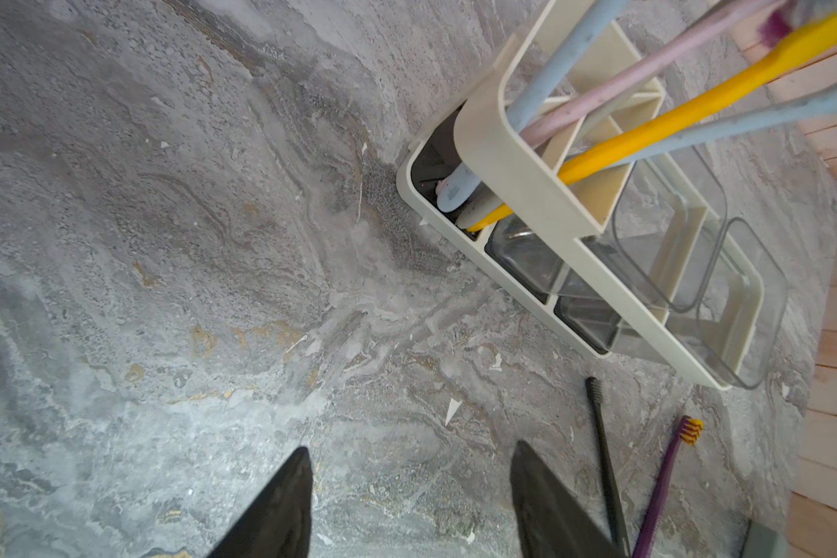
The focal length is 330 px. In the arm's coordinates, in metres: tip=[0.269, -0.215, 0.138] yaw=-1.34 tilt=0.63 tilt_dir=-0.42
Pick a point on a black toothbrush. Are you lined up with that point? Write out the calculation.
Black toothbrush: at (603, 458)
Spot straight below the gripper: (333, 359)
Offset right in the picture ≈ 0.237 m
Offset up in the picture ≈ -0.104 m
Picture right, in the arm's axes = (cos(yaw), sin(yaw)) = (cos(-1.34), sin(-1.34)) = (0.229, -0.973)
Picture up, in the arm's axes = (-sin(yaw), cos(yaw)) = (0.973, 0.229)
Move = offset right · picture right + offset up · picture up = 0.237 · (0.229, -0.973) + (-0.104) · (0.973, 0.229) = (-0.047, -0.254) m
Target = tip + move = (0.269, -0.215) + (-0.047, -0.254) = (0.222, -0.469) m
Length of the move = √((-0.047)² + (-0.254)²) = 0.258 m
Lined up (within 0.02 m)? 0.258 ≥ 0.02, so no
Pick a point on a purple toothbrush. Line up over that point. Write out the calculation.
Purple toothbrush: at (663, 484)
Spot straight below the gripper: (333, 359)
Offset right in the picture ≈ 0.318 m
Offset up in the picture ≈ -0.142 m
Picture right, in the arm's axes = (cos(yaw), sin(yaw)) = (cos(-1.34), sin(-1.34)) = (0.229, -0.973)
Picture up, in the arm's axes = (-sin(yaw), cos(yaw)) = (0.973, 0.229)
Move = offset right · picture right + offset up · picture up = 0.318 · (0.229, -0.973) + (-0.142) · (0.973, 0.229) = (-0.065, -0.342) m
Target = tip + move = (0.269, -0.215) + (-0.065, -0.342) = (0.204, -0.557) m
Length of the move = √((-0.065)² + (-0.342)²) = 0.348 m
Lined up to begin with (within 0.02 m)? 0.348 ≥ 0.02, so no
